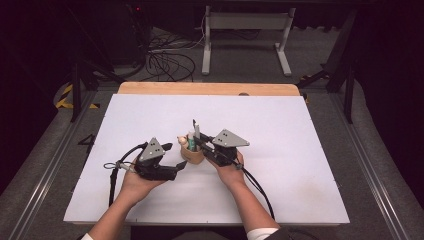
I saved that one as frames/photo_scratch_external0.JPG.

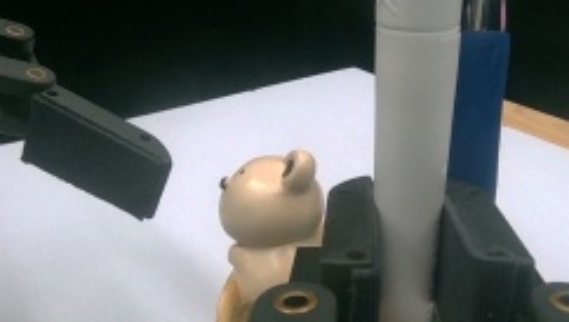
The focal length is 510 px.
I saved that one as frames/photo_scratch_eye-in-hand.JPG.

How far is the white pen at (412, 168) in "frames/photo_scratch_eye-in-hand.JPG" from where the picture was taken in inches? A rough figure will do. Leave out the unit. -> 3
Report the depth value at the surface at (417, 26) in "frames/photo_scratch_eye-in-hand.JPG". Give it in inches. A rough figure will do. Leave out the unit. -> 3
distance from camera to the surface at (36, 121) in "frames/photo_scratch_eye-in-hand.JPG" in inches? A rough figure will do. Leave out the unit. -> 6
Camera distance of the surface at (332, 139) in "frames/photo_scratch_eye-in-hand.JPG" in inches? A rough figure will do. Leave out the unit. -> 15
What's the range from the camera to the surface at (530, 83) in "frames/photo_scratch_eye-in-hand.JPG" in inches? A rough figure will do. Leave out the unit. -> 54
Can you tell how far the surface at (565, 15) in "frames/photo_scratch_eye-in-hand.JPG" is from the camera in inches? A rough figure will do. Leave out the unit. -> 50
